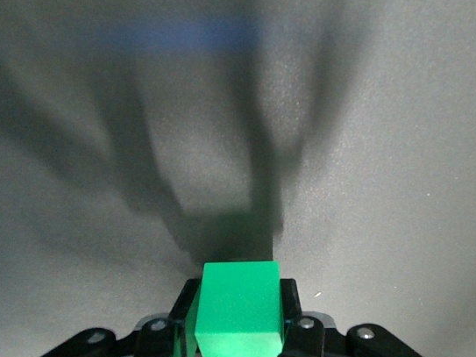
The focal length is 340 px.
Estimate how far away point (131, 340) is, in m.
0.12
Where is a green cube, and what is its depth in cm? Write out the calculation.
Position in the image: (238, 333)
Opposite edges: (197, 315), (281, 315)
Span in the image = 281 - 197 = 84 px
Physical span ≈ 3.2 cm
Depth = focal length * physical span / span in the image = 340 * 3.2 / 84 = 13.0 cm
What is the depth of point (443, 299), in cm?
21.1
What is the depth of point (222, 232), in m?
0.16
